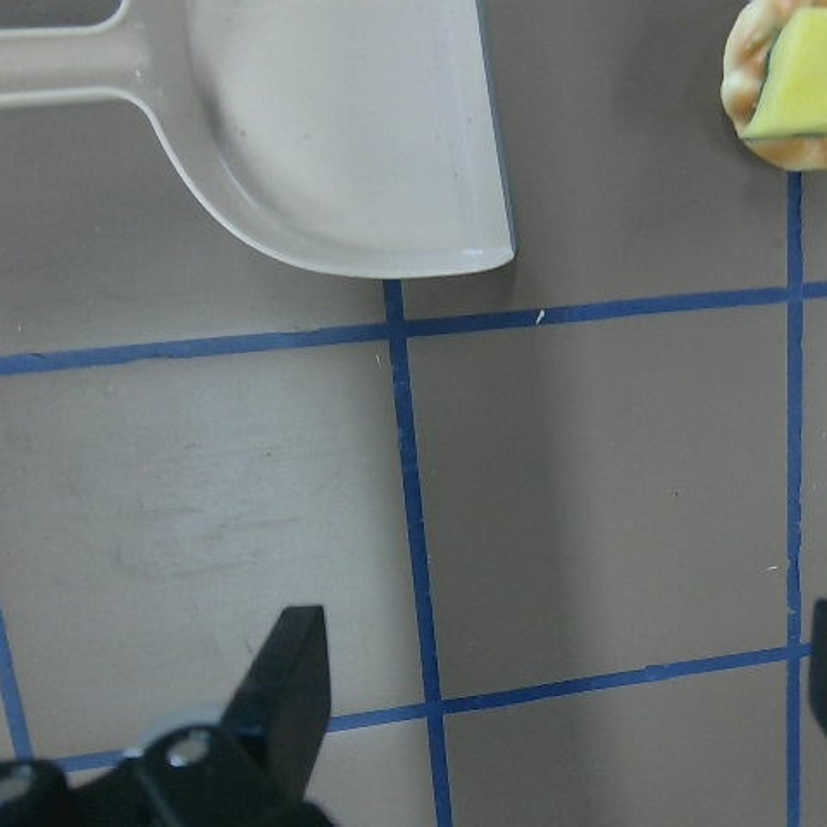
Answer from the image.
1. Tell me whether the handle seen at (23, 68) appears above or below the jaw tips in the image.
above
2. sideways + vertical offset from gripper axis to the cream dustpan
left: 113 mm and up: 131 mm
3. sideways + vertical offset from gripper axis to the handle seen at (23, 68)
left: 218 mm and up: 142 mm
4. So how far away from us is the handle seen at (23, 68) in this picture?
around 332 mm
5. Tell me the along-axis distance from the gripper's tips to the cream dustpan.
around 289 mm
